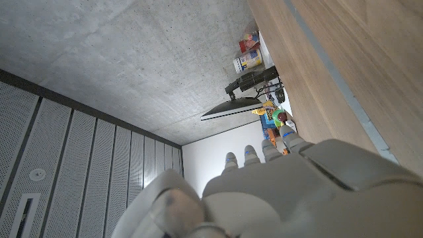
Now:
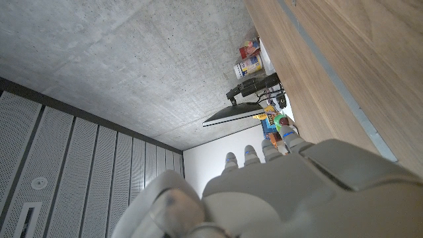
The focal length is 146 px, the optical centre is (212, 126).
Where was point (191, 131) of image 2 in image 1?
[190, 125]
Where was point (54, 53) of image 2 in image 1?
[50, 43]
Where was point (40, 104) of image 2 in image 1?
[37, 96]
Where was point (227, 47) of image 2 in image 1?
[227, 40]
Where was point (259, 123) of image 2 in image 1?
[258, 119]
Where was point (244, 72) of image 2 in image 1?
[243, 66]
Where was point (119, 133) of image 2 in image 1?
[118, 127]
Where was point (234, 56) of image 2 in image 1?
[234, 50]
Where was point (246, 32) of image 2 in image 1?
[246, 24]
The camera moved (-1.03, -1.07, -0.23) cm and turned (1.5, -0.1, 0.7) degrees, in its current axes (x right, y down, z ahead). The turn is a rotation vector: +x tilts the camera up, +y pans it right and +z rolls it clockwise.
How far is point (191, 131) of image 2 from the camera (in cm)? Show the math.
Match in image 1: (190, 125)
Lens distortion: small
Without the rotation = (190, 125) rotated by (-1.5, 0.1, -0.7) degrees = (190, 129)
Parallax in y = 129 - 131 = -2 px, too small to triangulate
Depth ≈ 212.0 cm
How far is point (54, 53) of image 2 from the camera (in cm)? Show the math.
Match in image 1: (50, 43)
Lens distortion: small, but non-square pixels can throw off triangulation
Depth ≈ 89.5 cm
